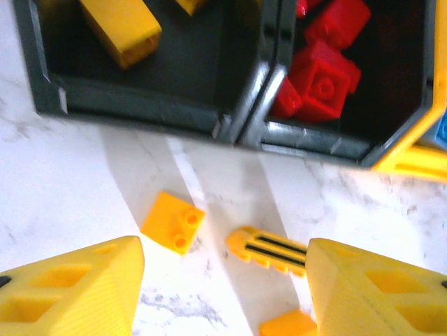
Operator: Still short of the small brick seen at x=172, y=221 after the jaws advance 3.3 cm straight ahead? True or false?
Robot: True.
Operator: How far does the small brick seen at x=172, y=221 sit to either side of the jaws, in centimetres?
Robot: 3.5 cm to the left.
